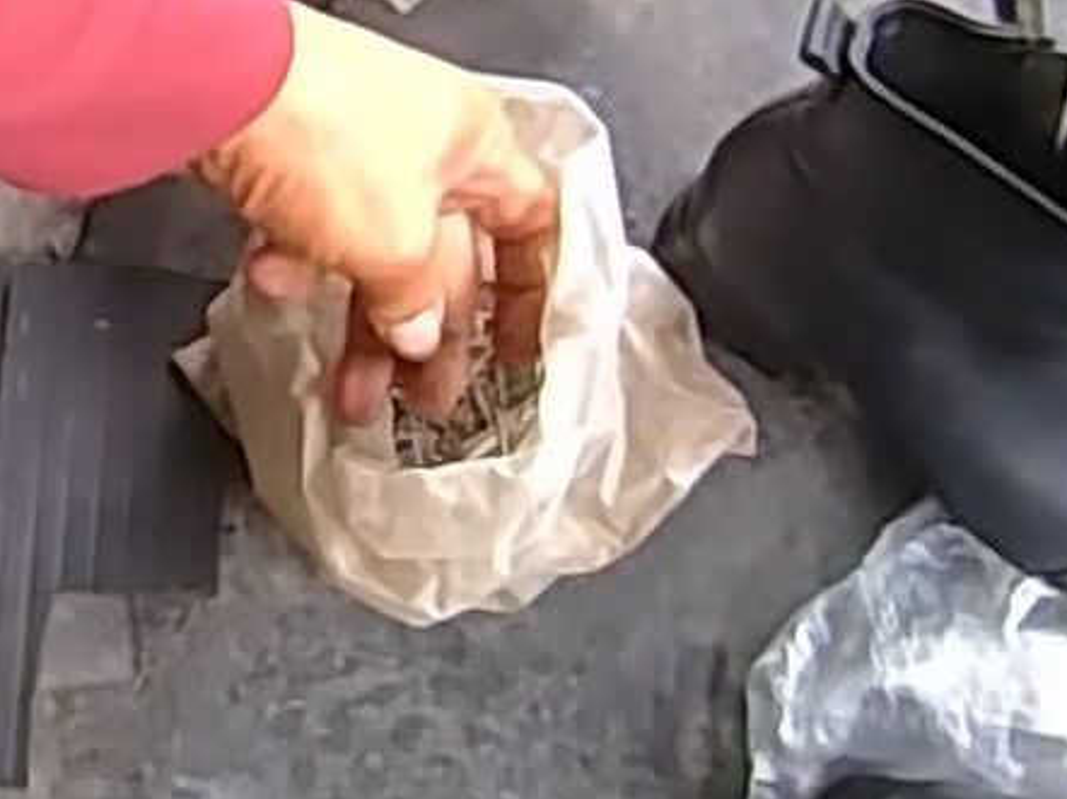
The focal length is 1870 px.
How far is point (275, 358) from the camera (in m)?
0.482
